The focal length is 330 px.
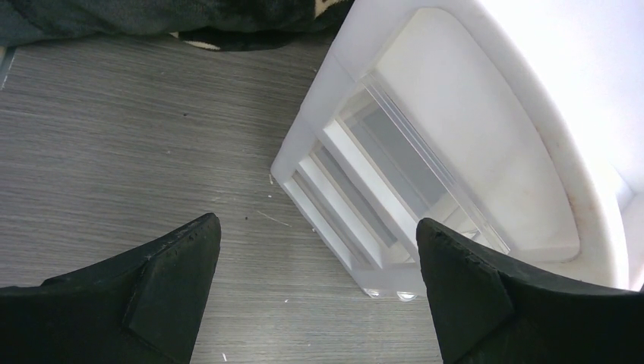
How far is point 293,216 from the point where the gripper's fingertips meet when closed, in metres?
0.184

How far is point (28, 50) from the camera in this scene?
0.299 metres

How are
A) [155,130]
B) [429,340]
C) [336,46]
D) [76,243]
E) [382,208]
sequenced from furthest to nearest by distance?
[429,340] > [155,130] > [76,243] > [382,208] > [336,46]

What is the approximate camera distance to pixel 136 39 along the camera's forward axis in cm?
33.0

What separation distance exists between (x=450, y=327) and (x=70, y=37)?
0.398 m

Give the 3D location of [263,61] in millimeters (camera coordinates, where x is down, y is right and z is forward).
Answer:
(-138, -65, 367)

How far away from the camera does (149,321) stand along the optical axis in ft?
0.286

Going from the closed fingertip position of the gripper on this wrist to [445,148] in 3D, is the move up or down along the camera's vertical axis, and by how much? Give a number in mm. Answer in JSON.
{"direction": "up", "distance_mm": 34}

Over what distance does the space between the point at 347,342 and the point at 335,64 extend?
263 mm

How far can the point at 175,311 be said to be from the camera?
4.02 inches

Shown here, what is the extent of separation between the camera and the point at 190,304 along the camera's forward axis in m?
0.114

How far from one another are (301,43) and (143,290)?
0.361m

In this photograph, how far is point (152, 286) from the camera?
89 mm

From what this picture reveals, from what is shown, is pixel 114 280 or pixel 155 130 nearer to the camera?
pixel 114 280

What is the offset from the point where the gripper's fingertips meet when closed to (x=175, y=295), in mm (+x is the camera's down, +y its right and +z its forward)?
(17, -44, -47)

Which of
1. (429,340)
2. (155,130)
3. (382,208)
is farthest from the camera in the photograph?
(429,340)

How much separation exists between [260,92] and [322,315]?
23.9 centimetres

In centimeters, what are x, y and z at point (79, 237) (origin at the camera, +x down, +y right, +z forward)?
(4.5, -20.4, 27.3)

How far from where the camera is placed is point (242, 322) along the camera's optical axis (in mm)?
293

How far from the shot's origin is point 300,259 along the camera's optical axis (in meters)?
0.322

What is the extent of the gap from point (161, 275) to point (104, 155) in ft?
0.845

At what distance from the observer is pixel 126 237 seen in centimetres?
28.3

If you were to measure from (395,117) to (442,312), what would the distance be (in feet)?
0.297

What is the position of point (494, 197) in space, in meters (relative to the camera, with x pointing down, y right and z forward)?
(0.006, 0.077, 0.146)

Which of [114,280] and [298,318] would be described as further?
[298,318]

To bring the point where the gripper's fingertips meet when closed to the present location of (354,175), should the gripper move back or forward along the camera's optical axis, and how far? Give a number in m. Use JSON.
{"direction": "forward", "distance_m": 0.058}

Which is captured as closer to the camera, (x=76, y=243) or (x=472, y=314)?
(x=472, y=314)
